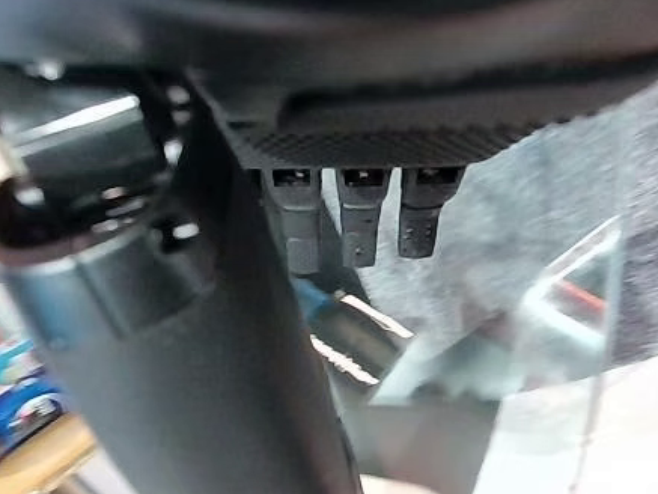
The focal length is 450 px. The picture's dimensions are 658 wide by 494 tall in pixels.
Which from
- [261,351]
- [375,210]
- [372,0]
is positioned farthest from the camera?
[375,210]

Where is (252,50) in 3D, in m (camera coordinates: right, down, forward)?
(-0.009, -0.022, 0.053)

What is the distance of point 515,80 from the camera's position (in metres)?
0.058

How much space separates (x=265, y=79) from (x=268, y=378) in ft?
0.148

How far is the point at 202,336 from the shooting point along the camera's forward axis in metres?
0.063

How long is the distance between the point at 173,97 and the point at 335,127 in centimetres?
2.3

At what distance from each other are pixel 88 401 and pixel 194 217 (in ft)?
0.124

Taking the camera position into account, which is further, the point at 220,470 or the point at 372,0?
the point at 220,470

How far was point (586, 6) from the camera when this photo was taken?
0.050m

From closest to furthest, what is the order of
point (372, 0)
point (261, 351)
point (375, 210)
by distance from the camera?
point (372, 0), point (261, 351), point (375, 210)

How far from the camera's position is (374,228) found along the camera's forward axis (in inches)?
6.15

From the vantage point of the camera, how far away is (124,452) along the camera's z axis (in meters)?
0.075

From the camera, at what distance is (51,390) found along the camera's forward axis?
1.530ft

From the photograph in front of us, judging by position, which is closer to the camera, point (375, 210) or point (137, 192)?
point (137, 192)

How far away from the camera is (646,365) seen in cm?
58.6

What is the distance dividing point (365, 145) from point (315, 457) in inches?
2.38

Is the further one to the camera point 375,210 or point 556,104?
point 375,210

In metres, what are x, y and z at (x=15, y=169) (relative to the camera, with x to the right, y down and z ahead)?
(-0.039, -0.010, 0.058)

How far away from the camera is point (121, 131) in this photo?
55 millimetres

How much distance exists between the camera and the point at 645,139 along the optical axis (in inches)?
19.88

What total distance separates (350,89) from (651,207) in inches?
23.13

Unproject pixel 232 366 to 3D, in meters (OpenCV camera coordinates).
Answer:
(-0.015, 0.018, 0.068)

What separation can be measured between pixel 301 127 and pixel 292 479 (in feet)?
0.214
